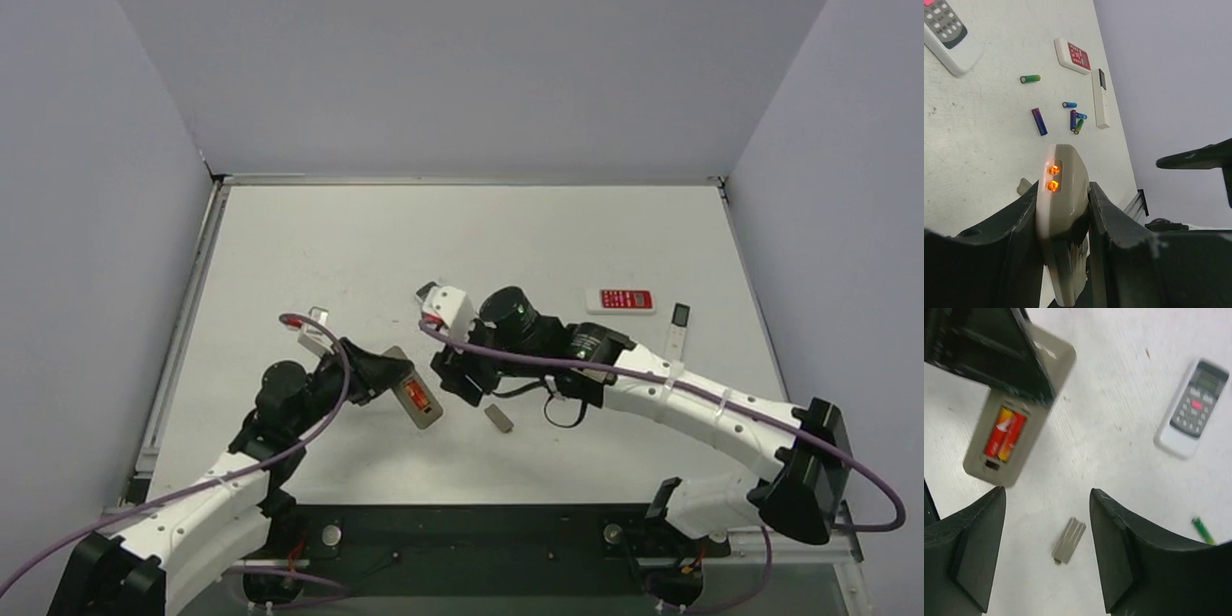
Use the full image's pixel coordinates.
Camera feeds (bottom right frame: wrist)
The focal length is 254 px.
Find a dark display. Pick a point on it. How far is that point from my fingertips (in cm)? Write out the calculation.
Where the fingertips would meet: pixel (1046, 493), depth ≈ 14.9 cm
Dark display: pixel (1208, 381), depth ≈ 33.0 cm
Forward = object depth - fingertip depth = 33.0 - 14.9 = 18.1 cm
Right of the fingertips ≈ 21.0 cm
Down from the fingertips ≈ -12.4 cm
Total distance = √(forward² + right² + down²) = √(18.1² + 21.0² + (-12.4)²) = 30.4 cm
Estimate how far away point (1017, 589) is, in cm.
32.7
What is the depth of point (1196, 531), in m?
0.335
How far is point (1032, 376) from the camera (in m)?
0.169
